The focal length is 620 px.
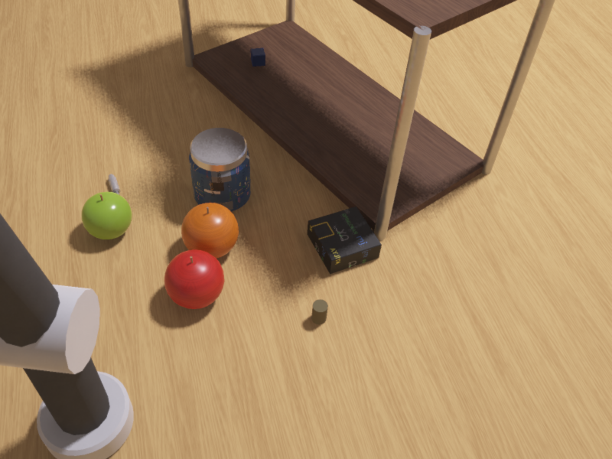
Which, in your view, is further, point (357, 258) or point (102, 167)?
point (102, 167)

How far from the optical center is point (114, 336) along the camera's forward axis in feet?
2.43

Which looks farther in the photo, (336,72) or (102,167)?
(336,72)

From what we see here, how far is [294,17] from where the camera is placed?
1.19m

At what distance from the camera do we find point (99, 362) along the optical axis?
2.355ft

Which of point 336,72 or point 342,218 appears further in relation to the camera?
point 336,72

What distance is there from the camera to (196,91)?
1060mm

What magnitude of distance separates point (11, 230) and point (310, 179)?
0.56 m

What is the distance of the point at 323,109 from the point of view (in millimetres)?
1019

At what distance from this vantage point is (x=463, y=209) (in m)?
0.91

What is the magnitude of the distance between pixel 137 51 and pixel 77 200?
375 mm

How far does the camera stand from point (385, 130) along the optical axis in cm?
99.0

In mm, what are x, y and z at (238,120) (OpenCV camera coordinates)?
(-111, -179, 1014)

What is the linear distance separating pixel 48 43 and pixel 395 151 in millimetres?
741

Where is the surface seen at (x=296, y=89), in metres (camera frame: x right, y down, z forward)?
(-0.016, -0.237, 1.049)

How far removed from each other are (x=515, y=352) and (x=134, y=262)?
497mm

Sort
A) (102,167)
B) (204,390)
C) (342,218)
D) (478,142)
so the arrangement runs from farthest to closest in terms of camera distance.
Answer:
(478,142) > (102,167) > (342,218) > (204,390)

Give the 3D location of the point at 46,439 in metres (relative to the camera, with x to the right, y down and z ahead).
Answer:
(-0.261, 0.211, 0.622)

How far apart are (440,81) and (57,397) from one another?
83.3 centimetres

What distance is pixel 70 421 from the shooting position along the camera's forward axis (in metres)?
0.60

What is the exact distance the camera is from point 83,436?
2.051ft

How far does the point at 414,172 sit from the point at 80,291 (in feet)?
1.84

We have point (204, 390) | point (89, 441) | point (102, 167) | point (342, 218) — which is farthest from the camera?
point (102, 167)
